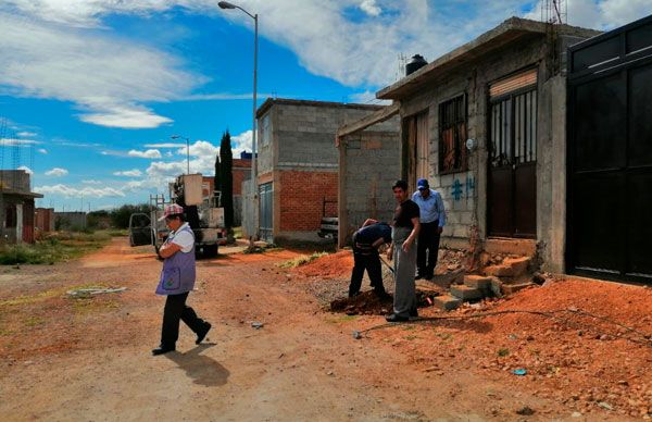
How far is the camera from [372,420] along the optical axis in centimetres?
391

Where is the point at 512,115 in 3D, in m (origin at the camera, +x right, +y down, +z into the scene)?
(3.12, -1.59, 8.90)

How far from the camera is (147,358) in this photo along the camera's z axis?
5.73 m

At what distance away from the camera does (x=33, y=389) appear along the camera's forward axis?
4758 mm

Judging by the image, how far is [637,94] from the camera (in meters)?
6.38

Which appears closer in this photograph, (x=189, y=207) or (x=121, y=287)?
(x=121, y=287)

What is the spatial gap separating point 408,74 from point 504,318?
23.9 ft

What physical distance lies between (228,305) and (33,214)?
25.7 meters

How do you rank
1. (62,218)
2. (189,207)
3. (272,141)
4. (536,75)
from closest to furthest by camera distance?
(536,75)
(189,207)
(272,141)
(62,218)

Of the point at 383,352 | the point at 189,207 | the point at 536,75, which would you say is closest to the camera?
the point at 383,352

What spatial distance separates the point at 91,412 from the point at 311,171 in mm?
19434

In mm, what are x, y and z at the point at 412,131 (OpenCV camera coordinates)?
(2060, -1905, 12672)

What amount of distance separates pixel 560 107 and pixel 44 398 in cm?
718

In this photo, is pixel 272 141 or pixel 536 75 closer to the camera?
pixel 536 75

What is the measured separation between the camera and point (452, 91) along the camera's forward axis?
10.6 metres

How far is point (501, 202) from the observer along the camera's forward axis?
30.0 ft

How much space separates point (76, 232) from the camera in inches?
1816

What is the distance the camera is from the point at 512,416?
13.0 ft

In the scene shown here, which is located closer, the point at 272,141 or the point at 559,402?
the point at 559,402

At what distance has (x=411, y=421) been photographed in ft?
12.8

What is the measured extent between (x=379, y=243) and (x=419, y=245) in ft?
4.32

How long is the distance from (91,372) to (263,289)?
583 cm

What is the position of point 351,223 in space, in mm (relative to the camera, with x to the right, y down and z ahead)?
(981, 480, 20406)
